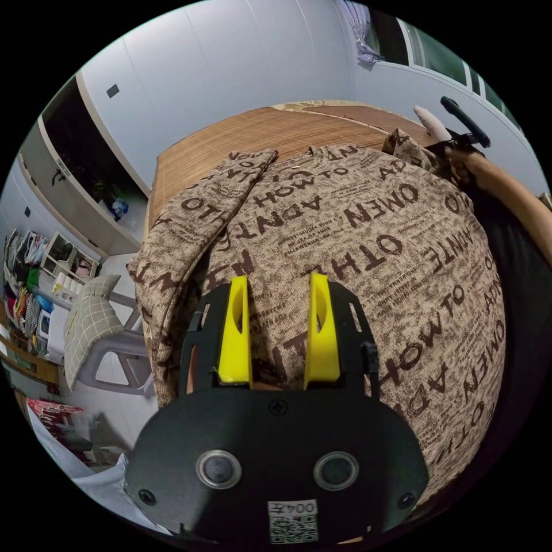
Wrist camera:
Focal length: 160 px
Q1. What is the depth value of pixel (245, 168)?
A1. The z-distance from the camera to pixel (245, 168) is 29.7 centimeters.

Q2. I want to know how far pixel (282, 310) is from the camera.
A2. Pixel (282, 310) appears at a camera distance of 17.8 centimeters.

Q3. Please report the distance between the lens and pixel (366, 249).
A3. The distance from the camera to pixel (366, 249) is 19.5 centimeters.

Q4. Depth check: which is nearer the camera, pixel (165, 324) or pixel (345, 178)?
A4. Between pixel (345, 178) and pixel (165, 324), the nearer to the camera turns out to be pixel (165, 324).

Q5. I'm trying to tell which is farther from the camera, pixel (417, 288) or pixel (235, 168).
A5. In terms of distance to the camera, between pixel (417, 288) and pixel (235, 168) the larger belongs to pixel (235, 168).

